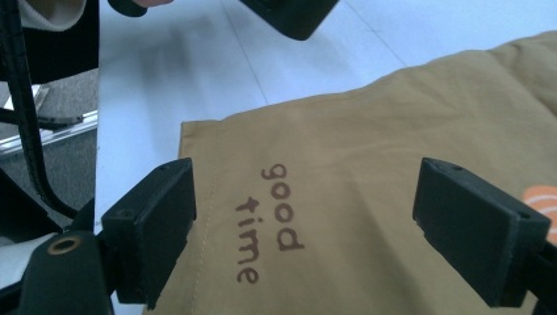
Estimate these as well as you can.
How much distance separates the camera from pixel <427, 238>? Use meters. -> ~0.090 meters
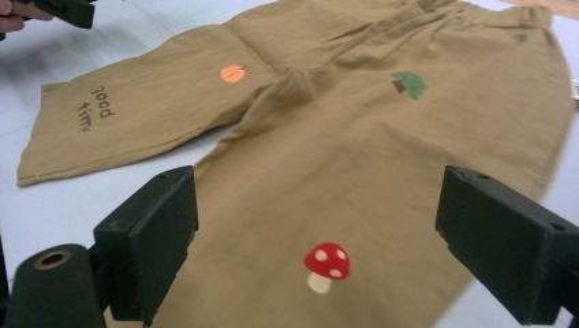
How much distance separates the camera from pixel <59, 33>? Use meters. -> ~0.374 meters
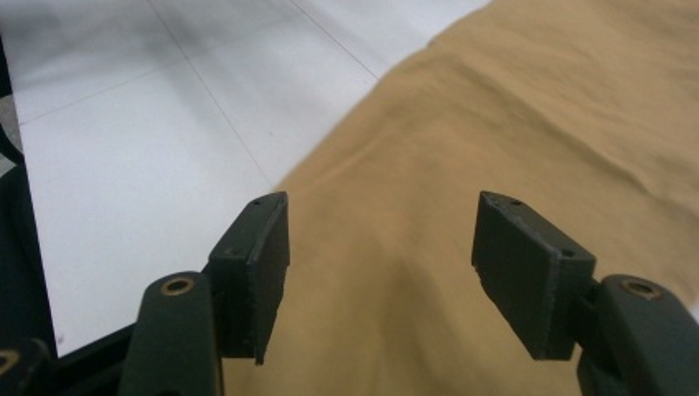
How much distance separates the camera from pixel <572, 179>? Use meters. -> ~0.167 meters
